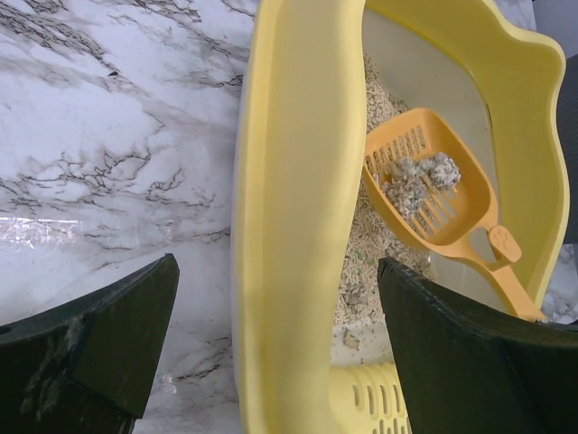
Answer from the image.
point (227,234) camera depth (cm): 27.9
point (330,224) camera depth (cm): 17.2
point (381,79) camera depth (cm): 35.8
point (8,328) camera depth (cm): 7.8
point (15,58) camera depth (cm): 22.2
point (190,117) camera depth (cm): 27.8
